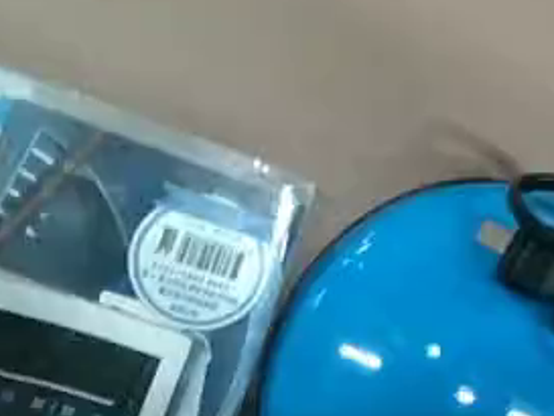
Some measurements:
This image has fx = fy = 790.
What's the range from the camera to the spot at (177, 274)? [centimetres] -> 21.2
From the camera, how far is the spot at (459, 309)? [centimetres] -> 21.6
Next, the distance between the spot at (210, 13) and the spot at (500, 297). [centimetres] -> 11.1
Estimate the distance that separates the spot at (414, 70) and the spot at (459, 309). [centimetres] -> 7.2
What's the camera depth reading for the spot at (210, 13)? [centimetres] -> 22.1
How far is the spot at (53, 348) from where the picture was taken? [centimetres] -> 19.9
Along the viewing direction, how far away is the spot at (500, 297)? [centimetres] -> 21.5
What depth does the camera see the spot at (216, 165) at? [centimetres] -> 21.3
